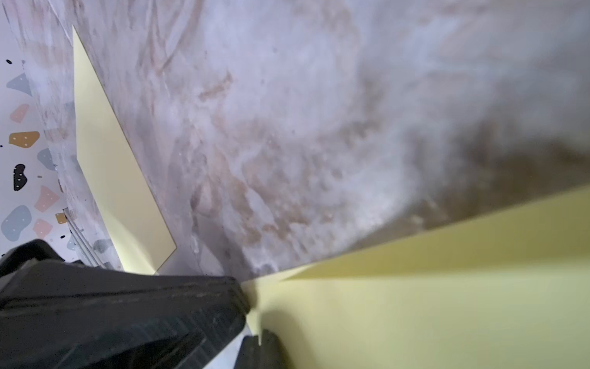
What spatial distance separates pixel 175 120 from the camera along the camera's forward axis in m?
0.098

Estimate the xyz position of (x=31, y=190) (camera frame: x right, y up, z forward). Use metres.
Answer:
(-0.470, -0.009, 0.404)

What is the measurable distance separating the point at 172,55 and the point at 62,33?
0.154 metres

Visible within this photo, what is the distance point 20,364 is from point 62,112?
26.4cm

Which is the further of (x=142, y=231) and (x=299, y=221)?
(x=142, y=231)

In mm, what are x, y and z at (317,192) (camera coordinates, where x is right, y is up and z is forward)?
(5, -2, 64)

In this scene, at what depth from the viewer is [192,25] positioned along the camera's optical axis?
79 mm

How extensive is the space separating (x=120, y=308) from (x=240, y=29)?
0.082 m

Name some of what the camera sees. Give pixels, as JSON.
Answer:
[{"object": "flat yellow sheet", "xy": [115, 163]}]

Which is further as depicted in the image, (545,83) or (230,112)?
(230,112)

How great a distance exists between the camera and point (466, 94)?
0.142ft

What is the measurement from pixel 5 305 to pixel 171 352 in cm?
5.4

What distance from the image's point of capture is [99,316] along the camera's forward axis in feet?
0.224

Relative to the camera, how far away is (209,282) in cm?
8.8

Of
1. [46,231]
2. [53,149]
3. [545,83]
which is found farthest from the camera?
[46,231]

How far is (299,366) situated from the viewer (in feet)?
0.272

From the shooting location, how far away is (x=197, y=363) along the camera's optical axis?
0.084m

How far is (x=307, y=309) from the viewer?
7.5 centimetres
